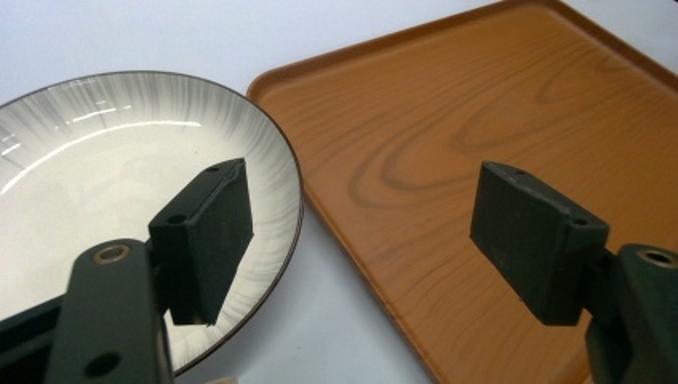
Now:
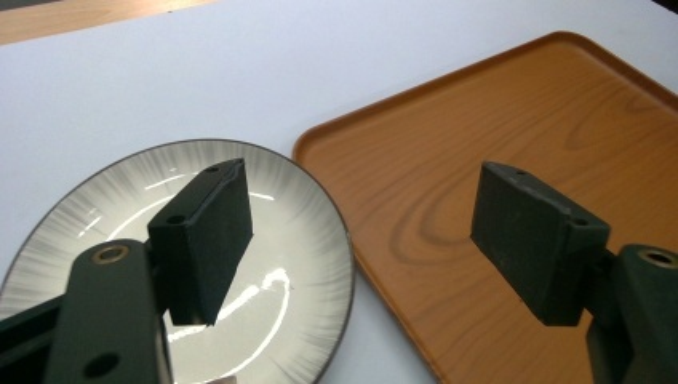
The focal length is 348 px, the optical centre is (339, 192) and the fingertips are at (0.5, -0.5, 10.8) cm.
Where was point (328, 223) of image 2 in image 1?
[278, 160]
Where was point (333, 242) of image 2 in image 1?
[282, 180]
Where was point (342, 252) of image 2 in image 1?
[291, 189]
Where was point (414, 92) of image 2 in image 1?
[381, 42]
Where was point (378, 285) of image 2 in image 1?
[333, 227]
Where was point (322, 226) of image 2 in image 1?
[272, 164]
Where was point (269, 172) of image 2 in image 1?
[218, 108]
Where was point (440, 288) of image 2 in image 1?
[400, 232]
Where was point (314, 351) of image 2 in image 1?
[252, 286]
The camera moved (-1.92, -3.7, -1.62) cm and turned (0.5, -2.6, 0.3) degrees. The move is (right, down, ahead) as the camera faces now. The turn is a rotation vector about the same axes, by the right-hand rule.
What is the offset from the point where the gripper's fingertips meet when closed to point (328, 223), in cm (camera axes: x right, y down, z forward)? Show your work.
Match in image 1: (278, 160)
Lens distortion: small
Without the rotation = (278, 160) rotated by (-0.5, 2.6, -0.3) degrees = (294, 164)
Disparity in y = 164 - 223 = -59 px
Pixels from centre = 164 - 192 = -28 px
Depth = (focal length * move down - pixels from centre * move ahead) / disparity = (348 * (-3.7) - (-28) * (-1.62)) / (-59) = (-1287.6 - 45.36) / (-59) = -1332.96 / (-59) = 22.6 cm
Right of the camera = (x - centre x) * depth / focal length = (328 - 339) * 22.6 / 348 = -0.7 cm
Down from the camera = (y - centre y) * depth / focal length = (223 - 192) * 22.6 / 348 = 2.0 cm
Offset = (right, down, depth) - fingertips = (-0.7, 2.0, 22.6) - (0.5, -0.5, 10.8) = (-1.2, 2.5, 11.8) cm
Would closing now pinch that exact spot? no
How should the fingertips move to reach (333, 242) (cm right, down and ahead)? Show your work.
Match in image 1: (282, 180)
Lens distortion: small
Without the rotation = (282, 180) rotated by (-0.5, 2.6, -0.3) degrees = (298, 183)
Disparity in y = 183 - 242 = -59 px
Pixels from centre = 183 - 192 = -9 px
Depth = (focal length * move down - pixels from centre * move ahead) / disparity = (348 * (-3.7) - (-9) * (-1.62)) / (-59) = (-1287.6 - 14.58) / (-59) = -1302.18 / (-59) = 22.1 cm
Right of the camera = (x - centre x) * depth / focal length = (333 - 339) * 22.1 / 348 = -0.4 cm
Down from the camera = (y - centre y) * depth / focal length = (242 - 192) * 22.1 / 348 = 3.2 cm
Offset = (right, down, depth) - fingertips = (-0.4, 3.2, 22.1) - (0.5, -0.5, 10.8) = (-0.9, 3.7, 11.3) cm
Would closing now pinch that exact spot? no
